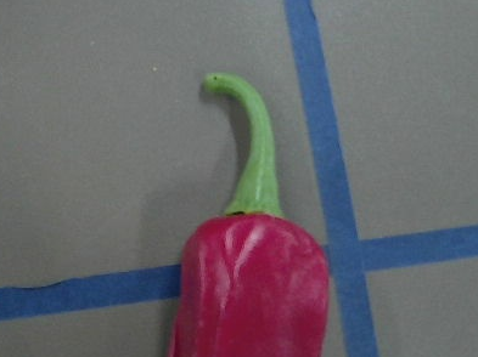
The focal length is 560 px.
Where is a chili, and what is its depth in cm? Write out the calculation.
Pixel: (245, 353)
Edges: (181, 267), (329, 292)
Apparent span = √((329 − 181)² + (292 − 267)²) = 150 px
Actual span ≈ 4.0 cm
Distance = focal length × actual span ÷ apparent span = 560 × 4.0 ÷ 150 = 14.9 cm
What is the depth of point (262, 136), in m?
0.170
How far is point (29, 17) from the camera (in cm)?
18.3
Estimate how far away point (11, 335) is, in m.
0.171
